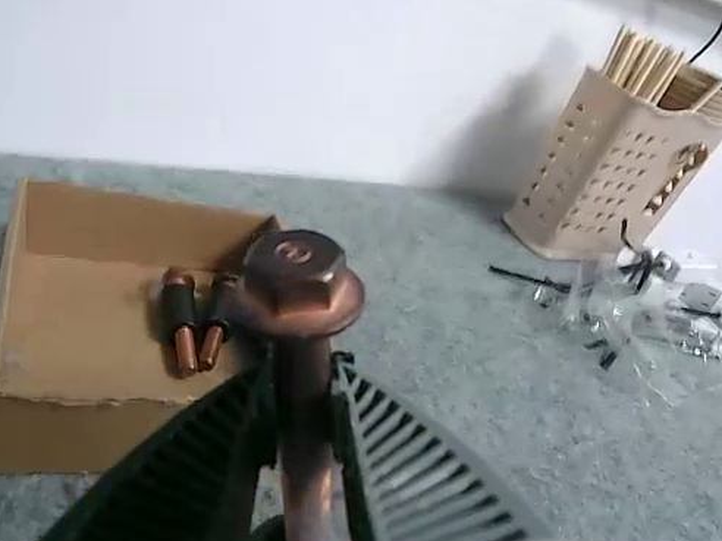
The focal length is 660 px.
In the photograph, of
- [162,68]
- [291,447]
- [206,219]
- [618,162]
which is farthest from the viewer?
[618,162]

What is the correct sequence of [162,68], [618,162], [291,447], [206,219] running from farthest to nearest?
[618,162] > [162,68] > [206,219] > [291,447]

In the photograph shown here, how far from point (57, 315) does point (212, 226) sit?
0.11 m

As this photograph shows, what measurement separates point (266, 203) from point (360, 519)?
415mm

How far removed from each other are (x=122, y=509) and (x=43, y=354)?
0.24 meters

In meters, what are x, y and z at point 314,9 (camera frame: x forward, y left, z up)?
(0.481, 0.034, 0.188)

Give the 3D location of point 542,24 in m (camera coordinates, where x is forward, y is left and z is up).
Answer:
(0.564, -0.149, 0.204)

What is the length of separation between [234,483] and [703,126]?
21.92 inches

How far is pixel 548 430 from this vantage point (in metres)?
0.39

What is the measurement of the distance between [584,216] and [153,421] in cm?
42.6

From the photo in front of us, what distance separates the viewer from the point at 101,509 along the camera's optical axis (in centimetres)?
8.9

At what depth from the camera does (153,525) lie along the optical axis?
3.48 inches

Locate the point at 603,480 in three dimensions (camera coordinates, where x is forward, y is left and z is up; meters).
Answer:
(0.370, -0.132, -0.115)

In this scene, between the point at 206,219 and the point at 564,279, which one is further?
the point at 564,279

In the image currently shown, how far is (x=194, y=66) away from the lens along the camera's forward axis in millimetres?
473

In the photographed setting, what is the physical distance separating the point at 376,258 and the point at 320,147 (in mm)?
126

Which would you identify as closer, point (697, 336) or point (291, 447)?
point (291, 447)

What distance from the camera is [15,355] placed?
0.29m

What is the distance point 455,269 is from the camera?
50.9 cm

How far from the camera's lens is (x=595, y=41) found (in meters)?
0.60

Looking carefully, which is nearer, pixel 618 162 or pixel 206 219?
pixel 206 219

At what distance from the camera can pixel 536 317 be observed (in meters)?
0.49

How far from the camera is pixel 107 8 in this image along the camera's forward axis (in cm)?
42.7
